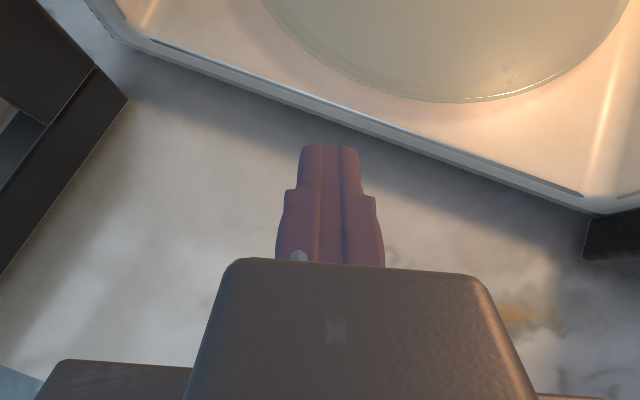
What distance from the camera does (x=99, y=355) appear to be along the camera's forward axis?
0.903ft

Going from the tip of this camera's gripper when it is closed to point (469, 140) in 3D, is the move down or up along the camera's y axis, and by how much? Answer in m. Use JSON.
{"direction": "up", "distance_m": 0.023}

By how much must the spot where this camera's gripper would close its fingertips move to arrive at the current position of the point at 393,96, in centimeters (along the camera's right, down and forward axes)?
(4.3, -5.1, 10.4)

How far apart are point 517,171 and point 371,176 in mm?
94

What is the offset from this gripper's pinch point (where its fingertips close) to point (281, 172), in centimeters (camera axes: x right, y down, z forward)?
(-3.0, -0.5, 13.4)

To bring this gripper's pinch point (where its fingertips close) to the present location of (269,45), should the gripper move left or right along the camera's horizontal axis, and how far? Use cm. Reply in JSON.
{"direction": "left", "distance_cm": 3.5}

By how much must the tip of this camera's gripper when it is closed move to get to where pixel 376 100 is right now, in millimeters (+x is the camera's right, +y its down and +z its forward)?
(32, -49, 103)

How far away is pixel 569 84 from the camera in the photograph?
27.9 cm

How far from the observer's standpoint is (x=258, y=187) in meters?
0.300

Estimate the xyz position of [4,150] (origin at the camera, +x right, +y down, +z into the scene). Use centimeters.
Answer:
(-17.1, -2.7, 23.5)

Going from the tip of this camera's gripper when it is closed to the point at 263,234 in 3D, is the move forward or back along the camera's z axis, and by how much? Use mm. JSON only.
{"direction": "forward", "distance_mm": 126}

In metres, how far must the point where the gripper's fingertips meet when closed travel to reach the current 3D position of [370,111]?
0.114

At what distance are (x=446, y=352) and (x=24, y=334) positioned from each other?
0.317 m

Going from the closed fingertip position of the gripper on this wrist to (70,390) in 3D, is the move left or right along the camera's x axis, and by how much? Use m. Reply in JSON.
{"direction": "left", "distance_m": 0.036}

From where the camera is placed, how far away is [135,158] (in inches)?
11.81

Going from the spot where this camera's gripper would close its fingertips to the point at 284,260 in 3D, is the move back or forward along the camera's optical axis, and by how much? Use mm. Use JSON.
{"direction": "back", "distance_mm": 117}

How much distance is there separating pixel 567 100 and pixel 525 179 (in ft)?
0.195

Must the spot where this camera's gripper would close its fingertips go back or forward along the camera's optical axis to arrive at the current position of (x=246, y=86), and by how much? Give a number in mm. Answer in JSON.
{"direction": "forward", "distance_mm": 122}

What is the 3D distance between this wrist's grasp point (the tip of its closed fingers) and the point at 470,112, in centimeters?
14.5

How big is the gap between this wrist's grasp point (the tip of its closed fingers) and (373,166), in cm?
14.3
